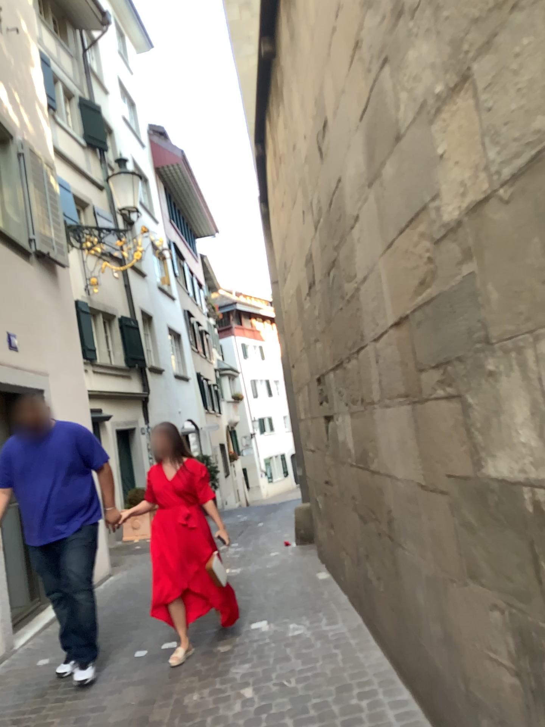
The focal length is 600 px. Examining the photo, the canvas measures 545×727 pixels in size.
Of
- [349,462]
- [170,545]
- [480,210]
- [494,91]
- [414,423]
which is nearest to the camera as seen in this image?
[494,91]

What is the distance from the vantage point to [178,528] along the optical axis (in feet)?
13.5

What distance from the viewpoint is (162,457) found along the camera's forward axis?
4242 mm

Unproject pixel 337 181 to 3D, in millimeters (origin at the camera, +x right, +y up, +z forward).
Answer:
(328, 855, 2943)

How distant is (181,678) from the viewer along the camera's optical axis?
3453mm

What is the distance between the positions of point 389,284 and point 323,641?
2354mm

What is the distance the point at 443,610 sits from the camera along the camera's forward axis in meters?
2.07

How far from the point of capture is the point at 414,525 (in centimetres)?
234

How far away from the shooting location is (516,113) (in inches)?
51.0

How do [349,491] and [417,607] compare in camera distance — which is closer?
[417,607]

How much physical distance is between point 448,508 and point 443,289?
0.72m

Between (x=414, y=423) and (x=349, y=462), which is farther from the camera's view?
(x=349, y=462)

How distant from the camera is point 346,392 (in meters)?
3.42

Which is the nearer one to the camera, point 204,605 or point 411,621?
point 411,621

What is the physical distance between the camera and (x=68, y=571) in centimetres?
383

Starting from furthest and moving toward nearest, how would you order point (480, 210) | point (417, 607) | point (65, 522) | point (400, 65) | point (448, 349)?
point (65, 522) > point (417, 607) > point (400, 65) > point (448, 349) > point (480, 210)

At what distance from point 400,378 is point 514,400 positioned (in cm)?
86

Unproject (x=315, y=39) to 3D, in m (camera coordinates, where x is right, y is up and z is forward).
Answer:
(0.23, 1.65, 3.14)

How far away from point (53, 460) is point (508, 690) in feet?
9.94

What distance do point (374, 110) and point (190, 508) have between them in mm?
2932

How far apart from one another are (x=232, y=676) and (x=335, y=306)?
2.16 meters

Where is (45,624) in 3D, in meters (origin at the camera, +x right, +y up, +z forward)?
(-1.80, -2.14, 4.76)

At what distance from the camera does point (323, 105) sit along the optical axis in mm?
3096
